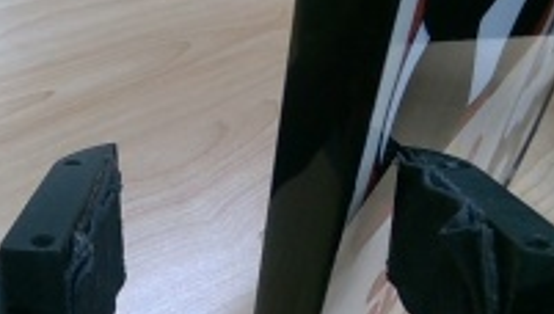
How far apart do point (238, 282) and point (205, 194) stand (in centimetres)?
5.0

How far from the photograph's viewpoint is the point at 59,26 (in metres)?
0.336

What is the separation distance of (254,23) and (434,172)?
12.80 inches

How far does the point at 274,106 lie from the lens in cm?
36.0

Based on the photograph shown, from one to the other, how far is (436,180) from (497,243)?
17mm

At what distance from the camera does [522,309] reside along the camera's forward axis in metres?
0.078

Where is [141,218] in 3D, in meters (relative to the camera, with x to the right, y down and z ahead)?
(-0.063, 0.029, 0.274)

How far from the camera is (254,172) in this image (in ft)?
1.047

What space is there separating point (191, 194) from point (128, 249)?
47 mm

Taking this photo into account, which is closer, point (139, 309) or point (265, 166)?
point (139, 309)

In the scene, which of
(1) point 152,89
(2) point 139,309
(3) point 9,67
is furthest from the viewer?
(1) point 152,89

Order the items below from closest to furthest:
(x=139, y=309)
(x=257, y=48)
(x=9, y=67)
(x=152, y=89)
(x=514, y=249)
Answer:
1. (x=514, y=249)
2. (x=139, y=309)
3. (x=9, y=67)
4. (x=152, y=89)
5. (x=257, y=48)

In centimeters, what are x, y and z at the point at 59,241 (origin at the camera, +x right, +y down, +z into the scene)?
(-2.8, 1.1, 7.4)

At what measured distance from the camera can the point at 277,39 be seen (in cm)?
40.5

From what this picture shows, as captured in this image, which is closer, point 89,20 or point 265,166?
point 265,166

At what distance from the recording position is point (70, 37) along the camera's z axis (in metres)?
0.333

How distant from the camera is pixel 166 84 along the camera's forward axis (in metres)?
0.337

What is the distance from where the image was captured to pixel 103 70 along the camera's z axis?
12.84 inches

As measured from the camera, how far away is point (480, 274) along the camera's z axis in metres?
0.082

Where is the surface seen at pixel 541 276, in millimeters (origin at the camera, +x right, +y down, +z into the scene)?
(32, 15, 77)

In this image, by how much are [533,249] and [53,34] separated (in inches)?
12.19

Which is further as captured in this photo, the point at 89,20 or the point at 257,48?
the point at 257,48

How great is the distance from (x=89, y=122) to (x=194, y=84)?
0.072 m
